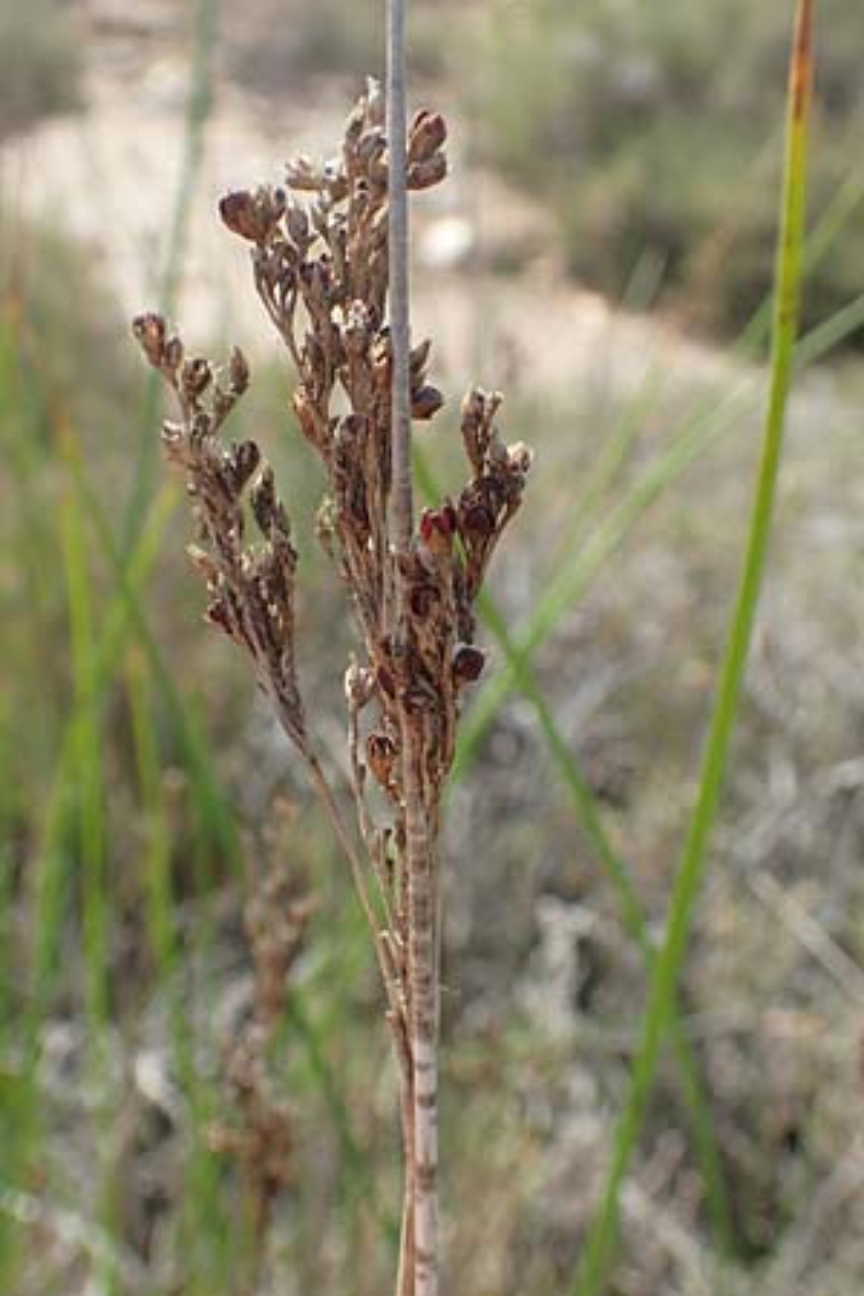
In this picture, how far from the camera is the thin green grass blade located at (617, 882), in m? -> 0.38 m
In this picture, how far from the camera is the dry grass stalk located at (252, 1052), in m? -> 0.38 m
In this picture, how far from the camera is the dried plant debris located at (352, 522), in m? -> 0.26 m
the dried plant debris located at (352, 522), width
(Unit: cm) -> 3 cm
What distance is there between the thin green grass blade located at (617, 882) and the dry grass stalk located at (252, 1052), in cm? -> 6 cm
